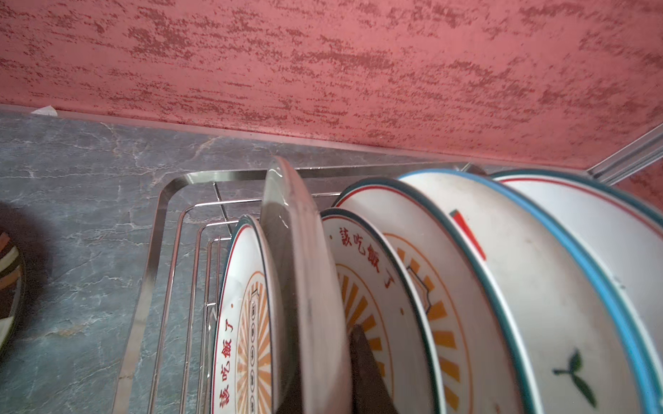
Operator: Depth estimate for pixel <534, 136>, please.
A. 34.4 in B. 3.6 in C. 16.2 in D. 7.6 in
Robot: C
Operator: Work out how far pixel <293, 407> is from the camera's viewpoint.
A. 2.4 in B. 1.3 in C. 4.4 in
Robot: A
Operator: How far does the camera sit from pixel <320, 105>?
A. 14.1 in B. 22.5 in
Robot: A
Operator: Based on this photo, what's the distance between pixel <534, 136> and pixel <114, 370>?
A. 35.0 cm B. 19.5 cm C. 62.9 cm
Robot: C
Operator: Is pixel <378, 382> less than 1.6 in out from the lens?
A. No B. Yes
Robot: A
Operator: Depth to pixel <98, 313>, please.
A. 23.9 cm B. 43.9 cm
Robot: A
